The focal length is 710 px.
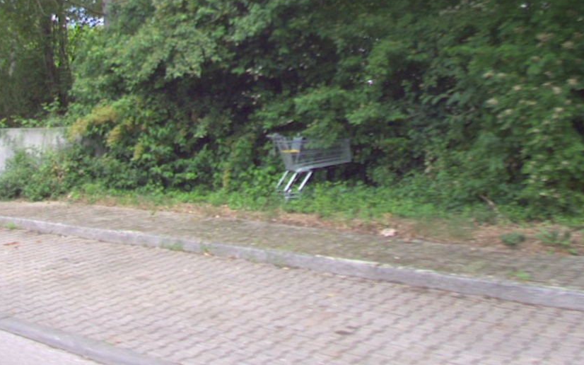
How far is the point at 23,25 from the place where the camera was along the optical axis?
21746mm

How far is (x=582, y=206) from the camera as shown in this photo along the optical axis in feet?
25.0

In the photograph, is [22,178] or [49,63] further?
[49,63]

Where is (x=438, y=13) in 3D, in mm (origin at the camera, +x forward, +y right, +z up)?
(9657, 1909, 2188)

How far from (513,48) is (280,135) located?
3.13 metres

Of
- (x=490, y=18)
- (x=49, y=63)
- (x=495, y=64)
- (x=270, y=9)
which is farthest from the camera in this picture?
(x=49, y=63)

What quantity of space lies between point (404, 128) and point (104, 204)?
4.37 metres

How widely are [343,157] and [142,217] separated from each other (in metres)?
3.01

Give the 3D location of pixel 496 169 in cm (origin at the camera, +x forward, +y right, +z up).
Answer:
(832, 223, 16)

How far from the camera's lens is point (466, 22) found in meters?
8.38

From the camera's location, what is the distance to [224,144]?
10.9m

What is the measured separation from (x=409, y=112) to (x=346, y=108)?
812 millimetres

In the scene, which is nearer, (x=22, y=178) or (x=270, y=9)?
(x=270, y=9)

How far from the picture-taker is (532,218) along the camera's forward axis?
7.80 m

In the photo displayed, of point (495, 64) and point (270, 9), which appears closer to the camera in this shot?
point (495, 64)

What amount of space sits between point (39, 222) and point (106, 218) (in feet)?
2.80

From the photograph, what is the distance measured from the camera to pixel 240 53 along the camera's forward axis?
1000 centimetres

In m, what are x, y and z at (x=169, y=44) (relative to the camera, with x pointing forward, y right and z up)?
(10.05, -1.79, 1.95)

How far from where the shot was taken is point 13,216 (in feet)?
30.4

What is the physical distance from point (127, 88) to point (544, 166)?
21.9 ft

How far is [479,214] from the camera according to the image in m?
7.97

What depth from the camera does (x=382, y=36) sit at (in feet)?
29.9

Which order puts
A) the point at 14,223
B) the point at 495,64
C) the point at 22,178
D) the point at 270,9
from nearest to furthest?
the point at 495,64
the point at 14,223
the point at 270,9
the point at 22,178
